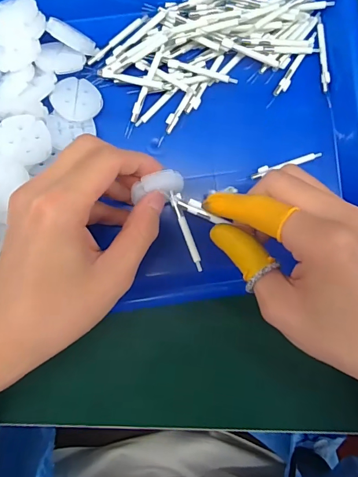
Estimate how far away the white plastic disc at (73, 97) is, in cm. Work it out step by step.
Edges: (49, 99), (102, 99)
Real span ≈ 4.0 cm
Span in the image = 102 − 49 = 53 px
Focal length ≈ 380 px
Distance from the camera = focal length × real span / span in the image = 380 × 4.0 / 53 = 28.7 cm
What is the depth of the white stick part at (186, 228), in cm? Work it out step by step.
Edges: (173, 193), (199, 272)
Real span ≈ 5.4 cm
Span in the image = √((199 − 173)² + (272 − 193)²) = 83 px
Distance from the camera = focal length × real span / span in the image = 380 × 5.4 / 83 = 24.7 cm
